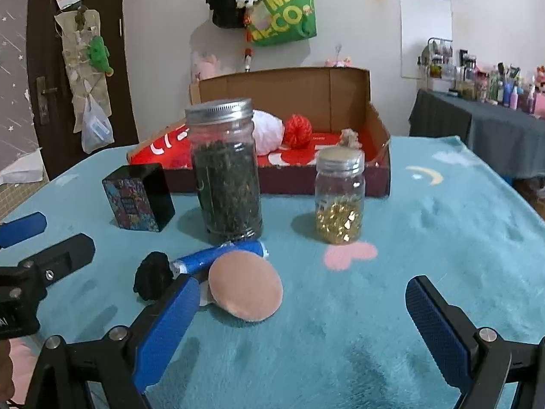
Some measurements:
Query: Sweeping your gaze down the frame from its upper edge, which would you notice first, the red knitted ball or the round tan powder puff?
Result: the red knitted ball
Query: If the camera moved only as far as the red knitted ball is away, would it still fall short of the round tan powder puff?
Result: no
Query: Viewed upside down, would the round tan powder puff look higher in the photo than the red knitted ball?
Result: yes
